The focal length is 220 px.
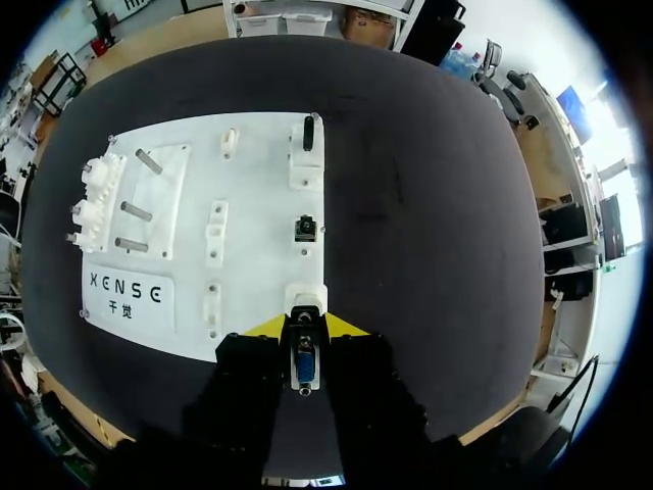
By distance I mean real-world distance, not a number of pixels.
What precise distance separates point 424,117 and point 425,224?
161 mm

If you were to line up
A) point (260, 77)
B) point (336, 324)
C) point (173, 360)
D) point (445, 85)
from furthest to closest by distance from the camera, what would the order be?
point (445, 85), point (260, 77), point (173, 360), point (336, 324)

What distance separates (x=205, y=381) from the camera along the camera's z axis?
157 mm

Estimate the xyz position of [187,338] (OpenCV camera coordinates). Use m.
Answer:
(-0.117, 0.092, 0.158)

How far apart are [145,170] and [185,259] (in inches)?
4.49

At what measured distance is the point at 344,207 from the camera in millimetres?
202

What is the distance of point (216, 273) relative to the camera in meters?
0.172

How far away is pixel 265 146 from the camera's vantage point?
0.195 metres

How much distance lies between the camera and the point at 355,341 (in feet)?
0.266

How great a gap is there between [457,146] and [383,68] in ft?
0.552

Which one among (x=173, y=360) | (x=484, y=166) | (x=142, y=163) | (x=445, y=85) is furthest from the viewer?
(x=445, y=85)

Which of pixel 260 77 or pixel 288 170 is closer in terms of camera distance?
pixel 288 170

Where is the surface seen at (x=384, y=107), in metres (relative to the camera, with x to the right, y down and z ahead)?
(0.090, -0.170, 0.233)

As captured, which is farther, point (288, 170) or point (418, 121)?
point (418, 121)

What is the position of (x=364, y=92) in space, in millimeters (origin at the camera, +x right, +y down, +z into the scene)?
(66, -195, 234)

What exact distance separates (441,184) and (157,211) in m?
0.311

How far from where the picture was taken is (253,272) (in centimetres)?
17.6

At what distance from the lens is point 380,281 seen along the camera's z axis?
19.4 cm

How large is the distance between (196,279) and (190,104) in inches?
8.60

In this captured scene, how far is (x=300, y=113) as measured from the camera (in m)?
0.207

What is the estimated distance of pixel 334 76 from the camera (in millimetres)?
234

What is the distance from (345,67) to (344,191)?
20.8 centimetres

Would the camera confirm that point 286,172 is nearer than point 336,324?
No
